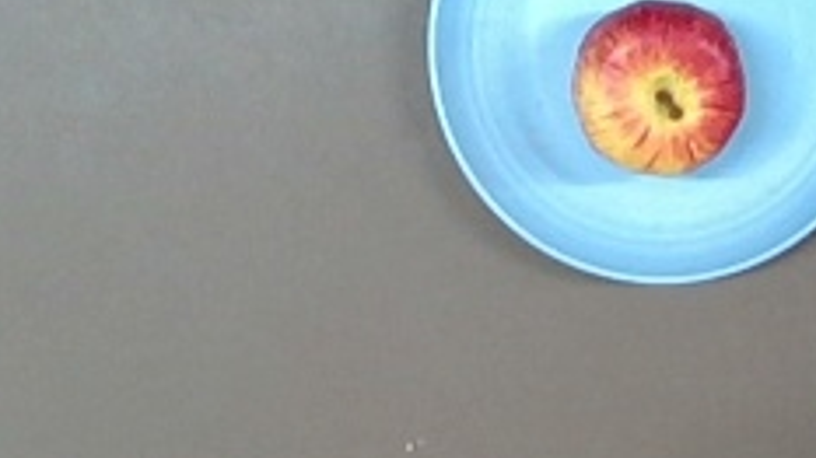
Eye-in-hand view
Query: To put the apple dead centre, is aiming the camera a bit more to the right the correct fix?
Result: yes
Query: If the apple were pushed sideways toward the image's middle, would it go left or right?
Result: left
